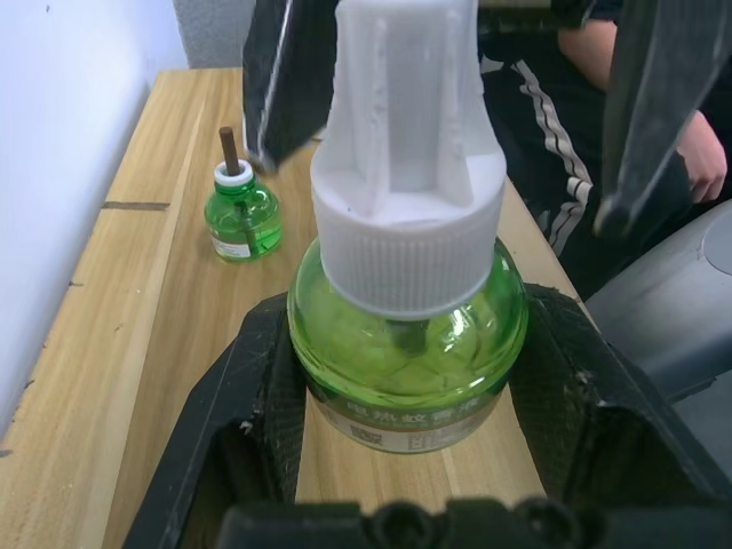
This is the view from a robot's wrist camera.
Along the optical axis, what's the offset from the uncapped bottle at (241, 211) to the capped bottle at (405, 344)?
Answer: -19.0 centimetres
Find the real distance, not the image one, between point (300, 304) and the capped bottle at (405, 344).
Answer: 2.0 centimetres
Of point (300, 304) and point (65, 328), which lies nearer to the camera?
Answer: point (300, 304)
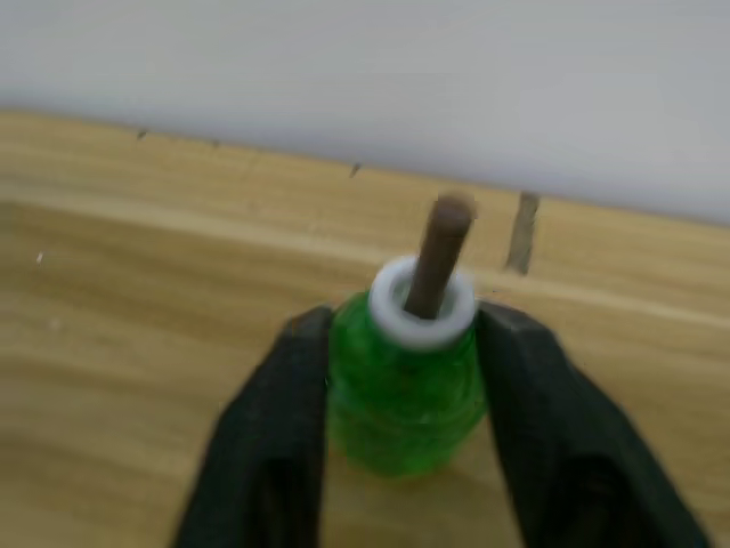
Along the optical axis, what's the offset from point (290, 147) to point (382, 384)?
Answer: -11.8 centimetres
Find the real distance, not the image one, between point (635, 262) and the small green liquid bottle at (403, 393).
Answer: 12.4 centimetres
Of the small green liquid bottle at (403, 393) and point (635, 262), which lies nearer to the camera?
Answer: the small green liquid bottle at (403, 393)
